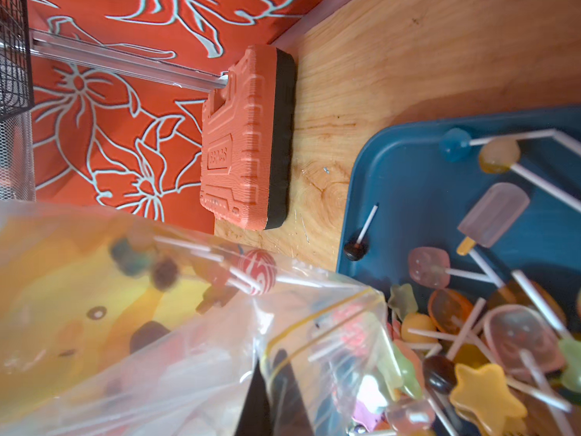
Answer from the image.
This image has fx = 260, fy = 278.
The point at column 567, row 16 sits 11.2 cm from the camera.
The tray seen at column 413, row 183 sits 16.6 cm from the camera.
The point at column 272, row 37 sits 37.9 cm from the camera.
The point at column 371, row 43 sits 20.2 cm from the camera.
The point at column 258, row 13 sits 32.7 cm from the camera.
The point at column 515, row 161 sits 12.0 cm from the camera.
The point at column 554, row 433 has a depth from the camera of 10.4 cm.
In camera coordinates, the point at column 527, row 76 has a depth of 12.3 cm.
